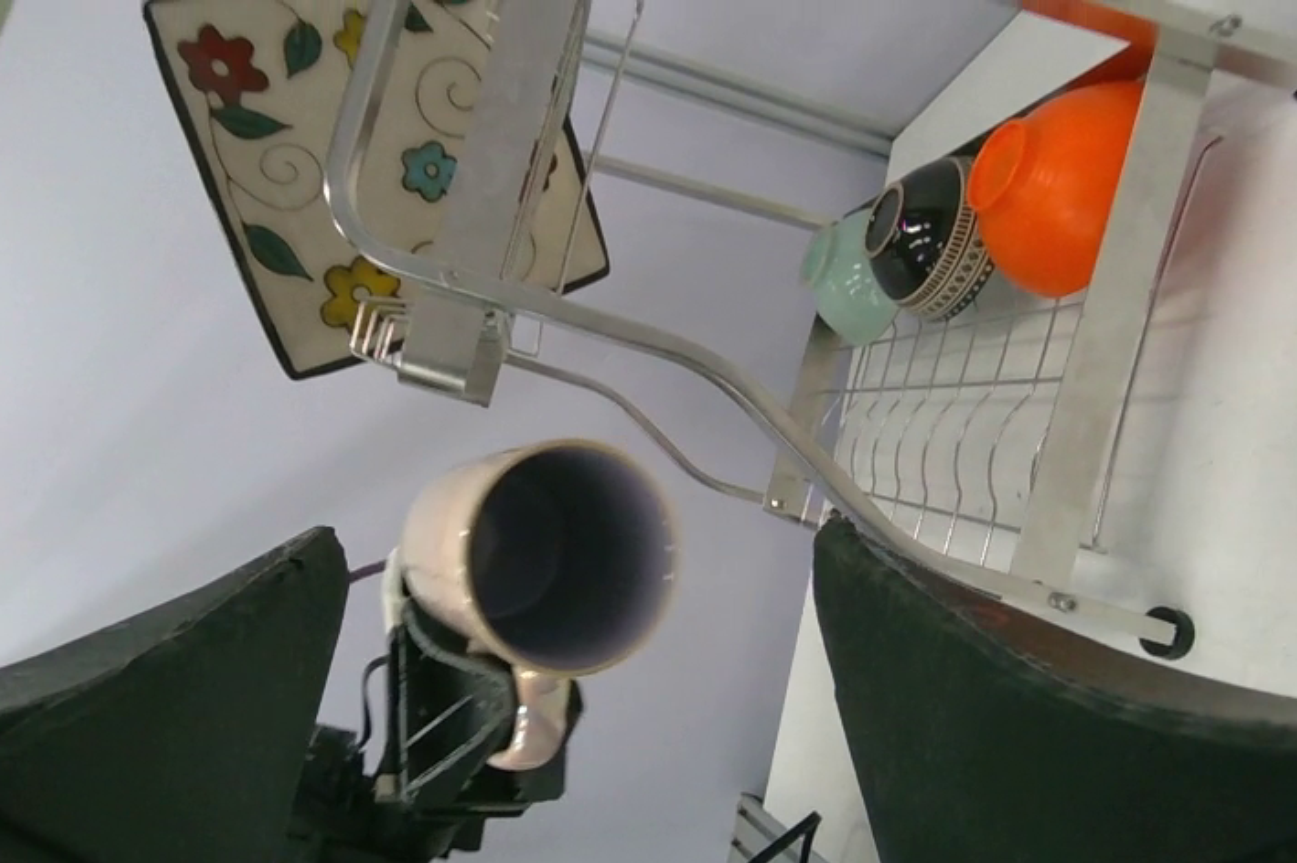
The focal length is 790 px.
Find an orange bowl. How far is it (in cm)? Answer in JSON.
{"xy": [1049, 159], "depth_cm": 37.7}
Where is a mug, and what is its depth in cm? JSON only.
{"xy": [536, 538], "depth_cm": 35.8}
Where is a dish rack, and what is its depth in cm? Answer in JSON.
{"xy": [974, 406], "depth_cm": 48.3}
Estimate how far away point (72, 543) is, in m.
0.74
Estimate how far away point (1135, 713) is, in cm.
6.3
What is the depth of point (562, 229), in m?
0.48
